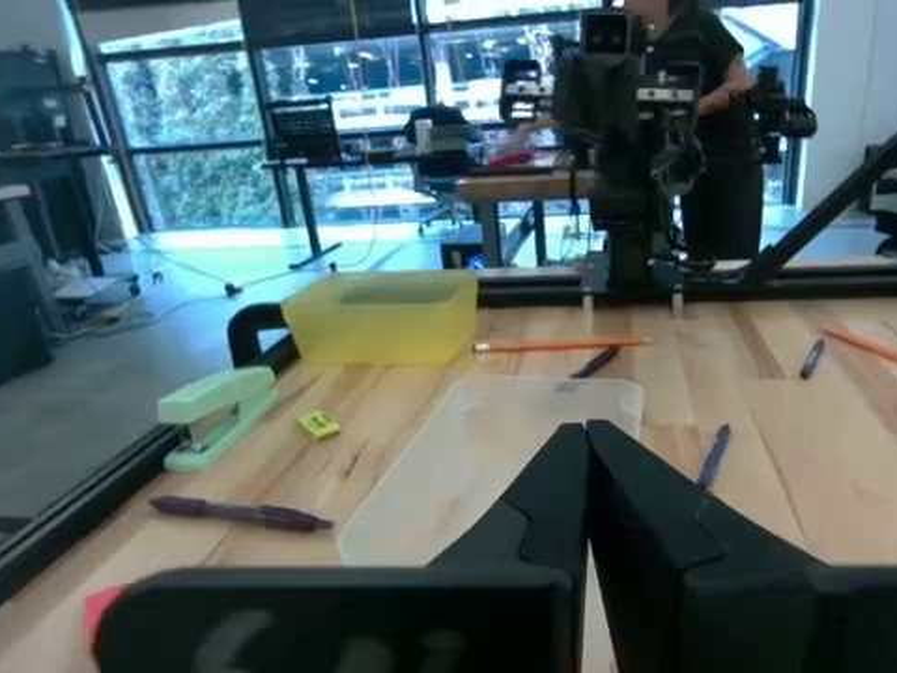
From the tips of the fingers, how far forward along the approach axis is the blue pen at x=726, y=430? 12.0 in.
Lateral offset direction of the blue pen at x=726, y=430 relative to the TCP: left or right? Right.
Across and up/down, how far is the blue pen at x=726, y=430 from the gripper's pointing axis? 5.4 in to the right and 6.3 in down.
